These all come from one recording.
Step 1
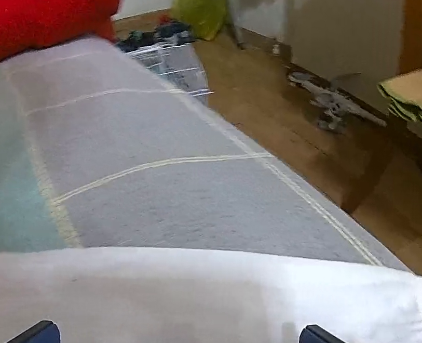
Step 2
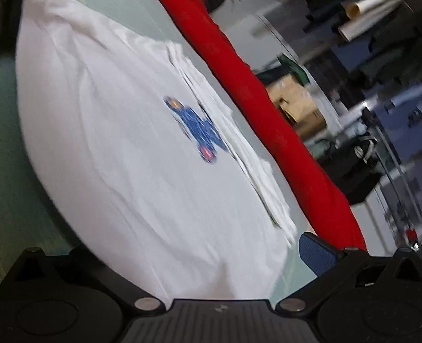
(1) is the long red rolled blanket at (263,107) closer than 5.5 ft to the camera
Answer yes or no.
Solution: yes
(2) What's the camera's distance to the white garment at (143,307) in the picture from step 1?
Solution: 0.6 ft
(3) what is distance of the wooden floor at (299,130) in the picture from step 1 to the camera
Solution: 4.5 ft
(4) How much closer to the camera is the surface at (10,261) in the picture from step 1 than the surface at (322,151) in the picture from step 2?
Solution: 5.9 ft
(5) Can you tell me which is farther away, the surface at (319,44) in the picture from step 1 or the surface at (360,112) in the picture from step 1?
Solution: the surface at (319,44) in the picture from step 1
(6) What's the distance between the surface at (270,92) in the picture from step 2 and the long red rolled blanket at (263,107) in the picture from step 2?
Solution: 4.2 ft
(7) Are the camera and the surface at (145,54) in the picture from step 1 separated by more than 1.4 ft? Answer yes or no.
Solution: yes
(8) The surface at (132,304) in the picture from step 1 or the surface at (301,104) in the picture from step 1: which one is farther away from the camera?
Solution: the surface at (301,104) in the picture from step 1
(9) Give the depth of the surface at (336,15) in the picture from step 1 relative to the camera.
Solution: 4.6 ft
